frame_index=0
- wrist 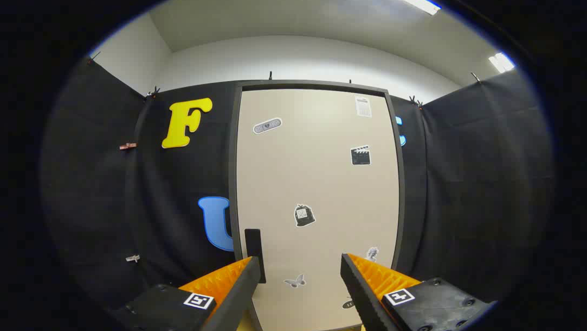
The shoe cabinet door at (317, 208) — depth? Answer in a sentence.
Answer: The distance from the camera to the shoe cabinet door at (317, 208) is 34.1 centimeters.
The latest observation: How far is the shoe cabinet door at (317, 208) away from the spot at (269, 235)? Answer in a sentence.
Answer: The vector from the shoe cabinet door at (317, 208) to the spot at (269, 235) has a length of 11.7 centimeters.
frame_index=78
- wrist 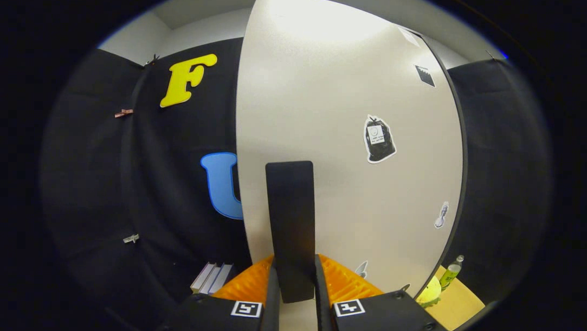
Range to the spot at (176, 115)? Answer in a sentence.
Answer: From the viewpoint of this photo, the spot at (176, 115) is 63.8 centimeters away.
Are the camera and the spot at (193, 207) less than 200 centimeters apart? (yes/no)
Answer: yes
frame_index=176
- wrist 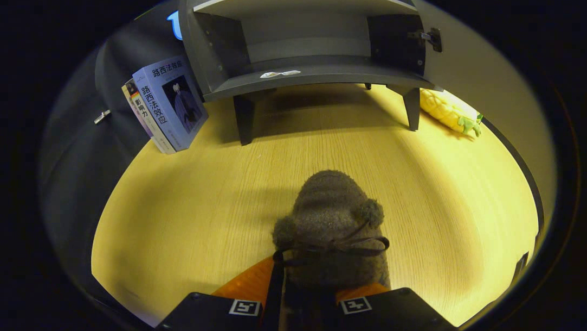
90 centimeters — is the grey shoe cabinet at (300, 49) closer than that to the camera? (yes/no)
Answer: yes
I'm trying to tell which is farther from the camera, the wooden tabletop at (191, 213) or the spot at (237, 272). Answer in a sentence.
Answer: In terms of distance to the camera, between the wooden tabletop at (191, 213) and the spot at (237, 272) the larger belongs to the wooden tabletop at (191, 213).
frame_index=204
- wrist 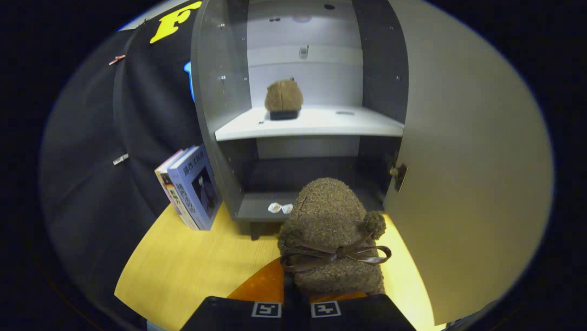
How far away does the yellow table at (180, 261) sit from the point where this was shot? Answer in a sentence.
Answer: The camera sees the yellow table at (180, 261) at a depth of 35.6 centimeters.
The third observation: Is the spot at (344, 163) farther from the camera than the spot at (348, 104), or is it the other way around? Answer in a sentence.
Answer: Comparing the spot at (344, 163) with the spot at (348, 104), the object at greater depth is the spot at (348, 104).
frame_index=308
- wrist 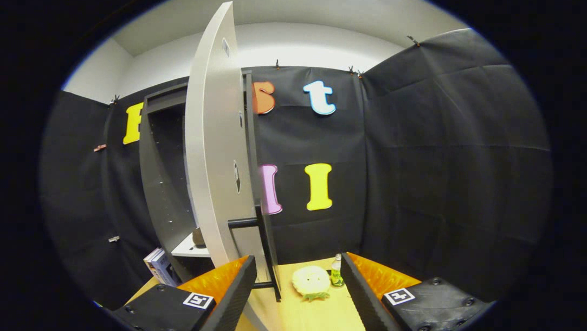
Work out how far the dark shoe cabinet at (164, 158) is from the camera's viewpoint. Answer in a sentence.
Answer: The dark shoe cabinet at (164, 158) sits 56.1 centimeters from the camera.
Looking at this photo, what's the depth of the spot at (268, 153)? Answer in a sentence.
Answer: The spot at (268, 153) lies at roughly 102.8 centimeters from the camera.
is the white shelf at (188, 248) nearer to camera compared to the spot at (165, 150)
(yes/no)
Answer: yes
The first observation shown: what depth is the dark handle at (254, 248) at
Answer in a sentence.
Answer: Measured from the camera, the dark handle at (254, 248) is 32.2 centimeters away.
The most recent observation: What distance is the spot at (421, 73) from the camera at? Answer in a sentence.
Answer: From the lens, the spot at (421, 73) is about 60.4 centimeters away.
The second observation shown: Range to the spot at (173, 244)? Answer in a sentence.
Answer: Looking through the camera, the spot at (173, 244) is about 63.4 centimeters away.
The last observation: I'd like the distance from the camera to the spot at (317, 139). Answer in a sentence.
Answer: By my estimate, the spot at (317, 139) is 108.2 centimeters from the camera.
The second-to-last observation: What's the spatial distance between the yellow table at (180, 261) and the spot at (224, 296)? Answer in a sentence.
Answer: The real-world distance between the yellow table at (180, 261) and the spot at (224, 296) is approximately 18.3 centimeters.
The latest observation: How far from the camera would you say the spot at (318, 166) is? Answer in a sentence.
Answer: The camera sees the spot at (318, 166) at a depth of 108.9 centimeters.
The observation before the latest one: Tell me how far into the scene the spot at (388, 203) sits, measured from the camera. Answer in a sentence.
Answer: The distance between the lens and the spot at (388, 203) is 33.7 centimeters.
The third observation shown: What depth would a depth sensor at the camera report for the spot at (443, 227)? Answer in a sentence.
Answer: Seen from the camera, the spot at (443, 227) lies at a depth of 15.9 centimeters.
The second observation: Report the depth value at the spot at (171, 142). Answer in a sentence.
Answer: Measured from the camera, the spot at (171, 142) is 63.6 centimeters away.
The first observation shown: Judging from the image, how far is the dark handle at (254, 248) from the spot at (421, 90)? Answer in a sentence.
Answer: The distance separating the dark handle at (254, 248) and the spot at (421, 90) is roughly 174.3 centimeters.
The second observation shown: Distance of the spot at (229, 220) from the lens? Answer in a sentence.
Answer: Seen from the camera, the spot at (229, 220) lies at a depth of 66.2 centimeters.
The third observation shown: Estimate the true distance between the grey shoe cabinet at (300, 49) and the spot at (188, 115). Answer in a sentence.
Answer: The estimated distance from the spot at (188, 115) to the grey shoe cabinet at (300, 49) is 36.2 centimeters.
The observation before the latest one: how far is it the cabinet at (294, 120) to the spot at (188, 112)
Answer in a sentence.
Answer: The distance from the cabinet at (294, 120) to the spot at (188, 112) is 58.1 centimeters.
